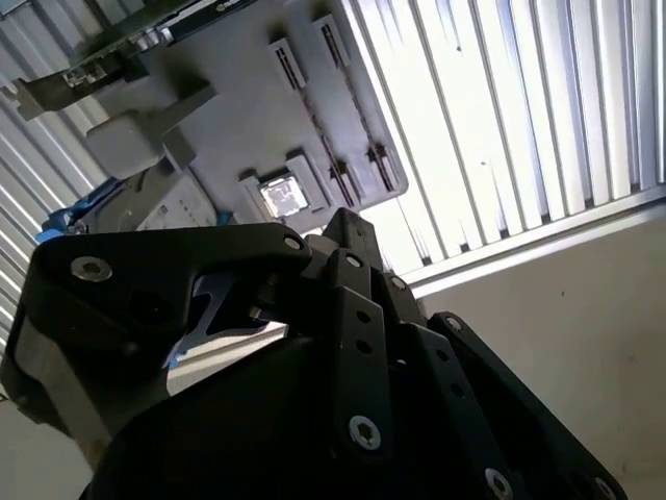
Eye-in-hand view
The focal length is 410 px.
Say the depth of the surface at (x=291, y=372).
Answer: 0.077m.
What's the as-the-crow-flies distance from the surface at (x=149, y=126) to the surface at (x=93, y=279)?
Answer: 0.173m.
What is the distance between the camera and the surface at (x=582, y=30)?
Answer: 0.307m.
How far does the surface at (x=149, y=126) lie from the point of view of this shot?
Answer: 0.219m.
ok so the surface at (x=618, y=169) and the surface at (x=93, y=279), which one is further away from the camera in this shot
Answer: The surface at (x=618, y=169).
distance the surface at (x=517, y=253) and the surface at (x=582, y=30)
Answer: 0.199m.
What's the spatial distance between the surface at (x=618, y=169) and the surface at (x=572, y=125)?
Answer: 0.065m.
